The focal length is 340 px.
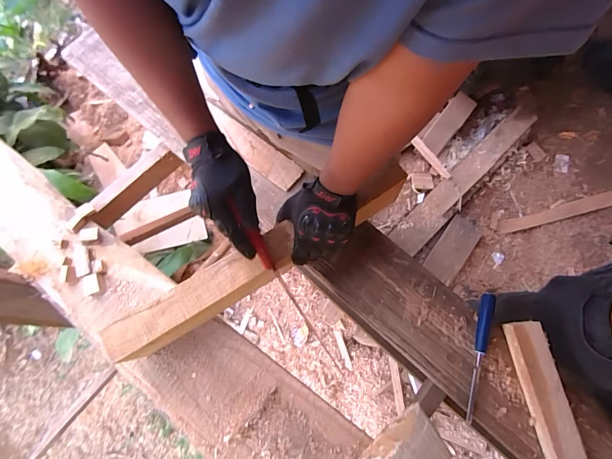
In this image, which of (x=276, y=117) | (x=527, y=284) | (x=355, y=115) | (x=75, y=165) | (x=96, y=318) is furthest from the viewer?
(x=75, y=165)

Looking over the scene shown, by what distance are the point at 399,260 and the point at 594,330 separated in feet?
1.062

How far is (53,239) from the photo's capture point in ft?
2.294

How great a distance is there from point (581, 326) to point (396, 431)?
0.359m

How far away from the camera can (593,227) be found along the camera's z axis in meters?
1.312

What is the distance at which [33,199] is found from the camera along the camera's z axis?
0.765m

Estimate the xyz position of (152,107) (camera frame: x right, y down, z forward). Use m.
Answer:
(-0.346, -0.275, 0.768)

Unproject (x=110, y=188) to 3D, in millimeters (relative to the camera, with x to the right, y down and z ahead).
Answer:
(-438, -92, 762)

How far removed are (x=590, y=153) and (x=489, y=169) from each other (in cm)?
47.9

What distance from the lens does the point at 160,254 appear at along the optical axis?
1.474 metres

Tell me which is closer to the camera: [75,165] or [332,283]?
[332,283]

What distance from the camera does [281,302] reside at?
1396mm

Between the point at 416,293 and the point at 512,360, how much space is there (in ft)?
0.645

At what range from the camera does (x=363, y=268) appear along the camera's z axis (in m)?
0.670

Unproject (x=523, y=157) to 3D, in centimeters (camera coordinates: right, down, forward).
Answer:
(87.7, -28.8, 136.9)

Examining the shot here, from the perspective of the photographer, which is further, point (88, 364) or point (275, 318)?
point (88, 364)

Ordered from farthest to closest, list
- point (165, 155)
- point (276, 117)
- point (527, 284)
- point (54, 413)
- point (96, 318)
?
point (54, 413) → point (527, 284) → point (165, 155) → point (96, 318) → point (276, 117)

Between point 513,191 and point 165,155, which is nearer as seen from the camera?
point 165,155

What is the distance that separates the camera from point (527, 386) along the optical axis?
575 millimetres

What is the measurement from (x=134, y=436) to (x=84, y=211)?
1613 mm

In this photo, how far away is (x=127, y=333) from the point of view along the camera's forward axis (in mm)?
535

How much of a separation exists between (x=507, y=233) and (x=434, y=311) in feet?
2.896

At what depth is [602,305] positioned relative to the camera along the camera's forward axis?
1.816 feet
